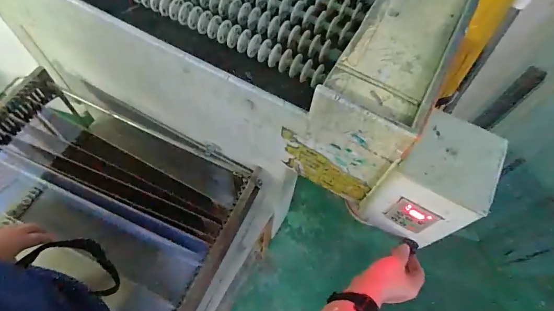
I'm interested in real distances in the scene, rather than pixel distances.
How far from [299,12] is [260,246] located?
0.881m

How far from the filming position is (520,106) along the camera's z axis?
96.5cm

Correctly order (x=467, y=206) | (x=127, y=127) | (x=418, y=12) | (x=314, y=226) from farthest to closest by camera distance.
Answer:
(x=314, y=226) → (x=127, y=127) → (x=418, y=12) → (x=467, y=206)

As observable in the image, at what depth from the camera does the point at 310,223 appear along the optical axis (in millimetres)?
1458

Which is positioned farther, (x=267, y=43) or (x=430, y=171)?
(x=267, y=43)

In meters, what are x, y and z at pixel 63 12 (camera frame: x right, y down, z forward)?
(-0.394, -0.264, 0.643)

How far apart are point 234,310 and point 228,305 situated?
129mm

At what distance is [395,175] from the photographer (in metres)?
0.479

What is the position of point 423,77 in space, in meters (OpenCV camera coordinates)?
(0.203, -0.108, 0.483)

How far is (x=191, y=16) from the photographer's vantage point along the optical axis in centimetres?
59.8

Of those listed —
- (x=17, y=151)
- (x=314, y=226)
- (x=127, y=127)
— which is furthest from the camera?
(x=314, y=226)

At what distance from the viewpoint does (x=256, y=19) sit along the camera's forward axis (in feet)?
1.988

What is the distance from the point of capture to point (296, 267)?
1349mm

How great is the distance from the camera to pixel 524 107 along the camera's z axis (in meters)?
0.971

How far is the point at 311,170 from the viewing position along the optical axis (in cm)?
63.1

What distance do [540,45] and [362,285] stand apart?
2.563 ft

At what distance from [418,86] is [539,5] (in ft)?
1.906

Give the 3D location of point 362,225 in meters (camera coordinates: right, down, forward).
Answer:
(0.348, 0.284, 1.419)

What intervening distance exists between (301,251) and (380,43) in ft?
3.396

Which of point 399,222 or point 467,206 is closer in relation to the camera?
point 467,206

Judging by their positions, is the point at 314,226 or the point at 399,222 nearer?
the point at 399,222

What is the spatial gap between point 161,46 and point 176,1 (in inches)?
4.02

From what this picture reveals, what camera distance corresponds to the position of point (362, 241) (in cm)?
137.3
